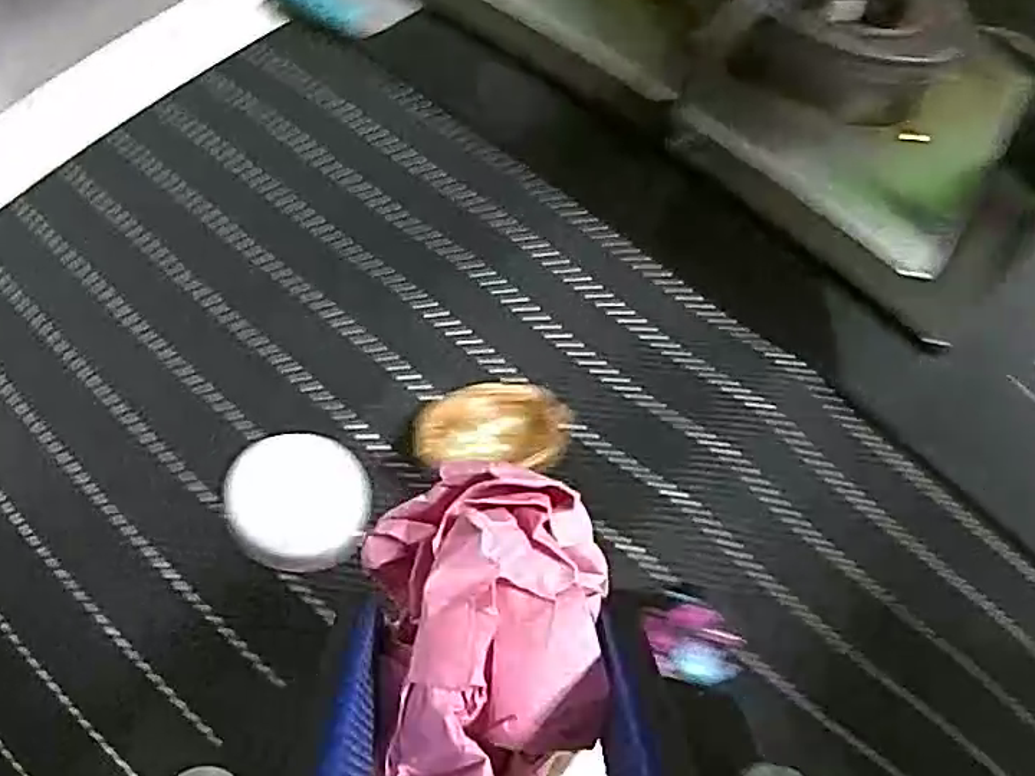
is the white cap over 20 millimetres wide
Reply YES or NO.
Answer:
YES
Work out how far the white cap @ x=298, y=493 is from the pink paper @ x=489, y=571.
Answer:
Around 106 millimetres
